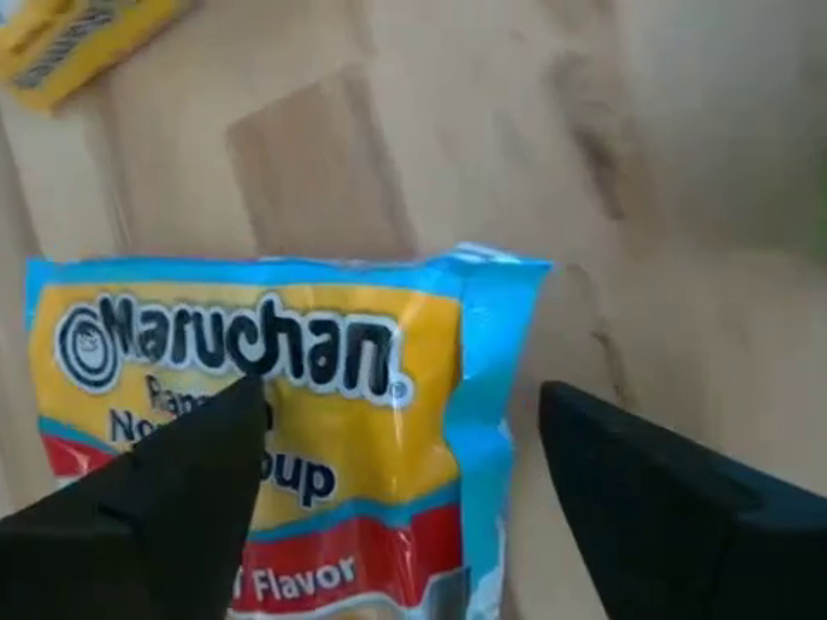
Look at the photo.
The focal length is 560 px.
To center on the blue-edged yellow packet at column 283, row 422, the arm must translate left.
